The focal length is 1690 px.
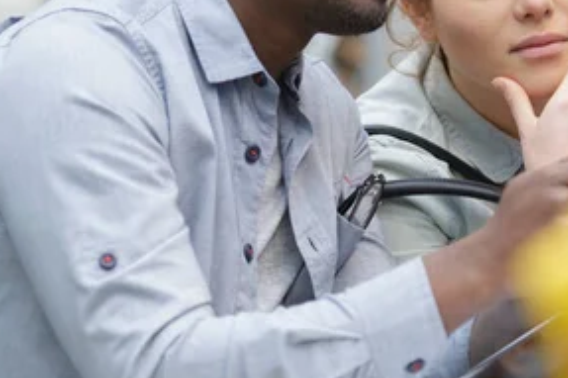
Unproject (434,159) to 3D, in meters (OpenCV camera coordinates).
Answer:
(0.19, -0.04, 2.09)

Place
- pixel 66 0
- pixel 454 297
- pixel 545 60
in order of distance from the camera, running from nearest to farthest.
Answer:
pixel 454 297 → pixel 66 0 → pixel 545 60

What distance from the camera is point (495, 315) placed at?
1682mm

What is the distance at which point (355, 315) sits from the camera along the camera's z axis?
1.38 meters

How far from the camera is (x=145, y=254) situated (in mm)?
1438

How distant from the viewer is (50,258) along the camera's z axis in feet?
4.84

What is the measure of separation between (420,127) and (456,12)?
18 centimetres

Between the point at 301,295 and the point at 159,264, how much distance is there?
0.43 m

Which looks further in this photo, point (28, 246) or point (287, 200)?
point (287, 200)

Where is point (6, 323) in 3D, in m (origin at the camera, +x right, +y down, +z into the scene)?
(-0.26, 0.13, 1.61)

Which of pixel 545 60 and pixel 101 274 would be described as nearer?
pixel 101 274

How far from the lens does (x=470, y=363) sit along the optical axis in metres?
1.69

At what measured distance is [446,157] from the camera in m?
2.06

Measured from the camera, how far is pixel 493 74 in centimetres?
202

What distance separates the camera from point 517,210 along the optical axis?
1277 millimetres

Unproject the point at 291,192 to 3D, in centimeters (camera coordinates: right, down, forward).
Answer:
(1, 0, 181)

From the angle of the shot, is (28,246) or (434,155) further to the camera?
(434,155)

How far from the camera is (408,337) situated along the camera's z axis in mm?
1367

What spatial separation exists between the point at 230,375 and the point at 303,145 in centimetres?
50

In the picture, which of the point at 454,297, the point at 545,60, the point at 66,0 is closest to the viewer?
the point at 454,297

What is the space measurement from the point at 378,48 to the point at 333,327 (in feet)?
19.2

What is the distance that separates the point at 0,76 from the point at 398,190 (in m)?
0.58

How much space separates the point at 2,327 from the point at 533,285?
0.76 m
